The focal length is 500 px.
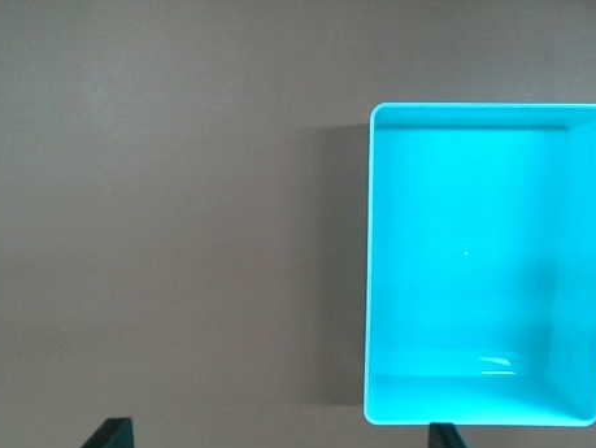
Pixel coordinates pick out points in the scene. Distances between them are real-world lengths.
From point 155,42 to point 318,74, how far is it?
0.18 m

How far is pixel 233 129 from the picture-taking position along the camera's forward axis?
0.57m

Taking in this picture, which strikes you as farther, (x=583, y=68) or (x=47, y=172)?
(x=47, y=172)

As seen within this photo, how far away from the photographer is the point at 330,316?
58.6cm

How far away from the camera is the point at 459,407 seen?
0.50m

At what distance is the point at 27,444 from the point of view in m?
0.63

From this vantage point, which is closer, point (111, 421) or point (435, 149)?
point (111, 421)

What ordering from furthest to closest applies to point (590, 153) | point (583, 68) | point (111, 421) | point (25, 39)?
point (25, 39)
point (583, 68)
point (590, 153)
point (111, 421)

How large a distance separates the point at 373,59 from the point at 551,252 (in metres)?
0.29

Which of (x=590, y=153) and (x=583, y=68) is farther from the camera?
(x=583, y=68)

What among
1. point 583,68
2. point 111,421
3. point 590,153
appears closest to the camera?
point 111,421

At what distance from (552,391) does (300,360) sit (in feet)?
0.94

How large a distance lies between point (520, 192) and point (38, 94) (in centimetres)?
55.1

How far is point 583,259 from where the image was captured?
0.49 m

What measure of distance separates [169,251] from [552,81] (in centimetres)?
46.9

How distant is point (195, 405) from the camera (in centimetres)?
60.9

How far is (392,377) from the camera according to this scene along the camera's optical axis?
0.59 metres

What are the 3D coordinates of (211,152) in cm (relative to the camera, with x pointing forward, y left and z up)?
(57.5, 9.7, 8.0)

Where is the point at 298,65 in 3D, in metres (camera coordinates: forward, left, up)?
(0.559, -0.001, 0.173)

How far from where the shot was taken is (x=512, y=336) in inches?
22.49

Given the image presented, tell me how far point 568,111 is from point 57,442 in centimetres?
68.8

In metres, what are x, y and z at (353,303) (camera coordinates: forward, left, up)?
(0.582, -0.066, -0.093)

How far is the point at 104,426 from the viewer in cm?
14.2
